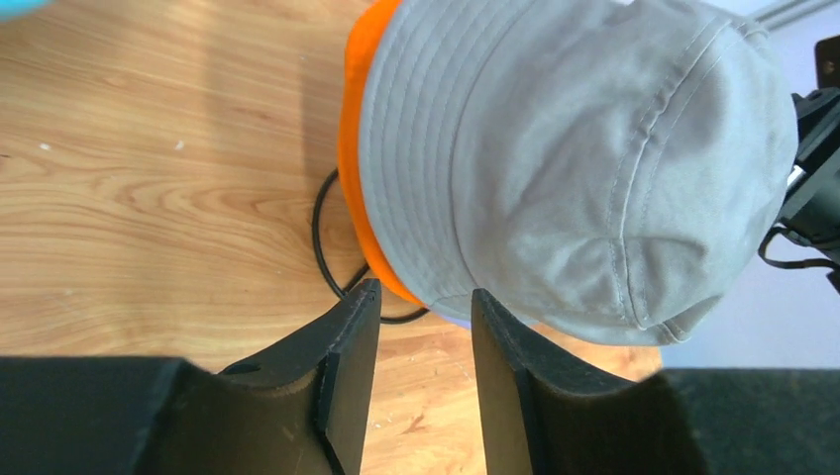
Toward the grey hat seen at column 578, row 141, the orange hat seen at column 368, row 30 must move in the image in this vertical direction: down.
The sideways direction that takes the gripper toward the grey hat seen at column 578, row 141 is right.
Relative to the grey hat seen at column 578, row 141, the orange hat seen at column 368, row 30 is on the left in the image.
